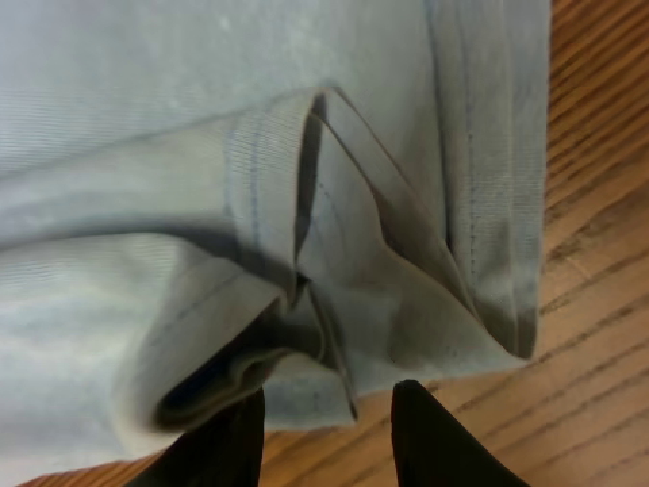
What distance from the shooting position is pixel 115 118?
10.4cm

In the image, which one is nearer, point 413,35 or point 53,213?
point 413,35

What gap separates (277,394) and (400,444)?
3.7 centimetres

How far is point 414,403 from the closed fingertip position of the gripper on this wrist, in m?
0.02

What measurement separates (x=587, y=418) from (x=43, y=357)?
0.15 metres

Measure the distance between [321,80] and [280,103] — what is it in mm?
10

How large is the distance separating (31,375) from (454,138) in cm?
13.4

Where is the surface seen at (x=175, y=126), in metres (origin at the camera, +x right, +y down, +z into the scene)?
(-0.035, -0.027, 0.103)

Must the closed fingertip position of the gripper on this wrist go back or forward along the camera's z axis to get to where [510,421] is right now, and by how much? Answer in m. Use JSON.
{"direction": "forward", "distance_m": 0.029}

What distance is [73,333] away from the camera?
12.0 cm

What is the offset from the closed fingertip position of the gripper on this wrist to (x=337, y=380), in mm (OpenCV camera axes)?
(3, 1, 18)

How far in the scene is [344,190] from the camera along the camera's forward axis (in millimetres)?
97

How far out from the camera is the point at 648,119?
0.09 m

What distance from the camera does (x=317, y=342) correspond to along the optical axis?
10.9 centimetres

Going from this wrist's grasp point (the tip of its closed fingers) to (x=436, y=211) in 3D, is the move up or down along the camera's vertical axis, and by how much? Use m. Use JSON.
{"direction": "up", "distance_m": 0.042}

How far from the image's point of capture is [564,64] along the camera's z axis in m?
0.09

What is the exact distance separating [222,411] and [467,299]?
0.193 ft

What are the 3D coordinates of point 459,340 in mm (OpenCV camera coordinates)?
(31, 22, 99)

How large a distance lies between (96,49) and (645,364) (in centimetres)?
15.4

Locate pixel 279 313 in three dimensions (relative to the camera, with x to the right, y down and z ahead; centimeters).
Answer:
(-1.1, 1.7, 10.8)

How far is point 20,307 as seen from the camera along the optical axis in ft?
0.39

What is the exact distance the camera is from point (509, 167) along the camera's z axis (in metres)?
0.09

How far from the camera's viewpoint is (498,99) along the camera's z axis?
90 mm

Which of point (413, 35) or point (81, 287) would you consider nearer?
point (413, 35)
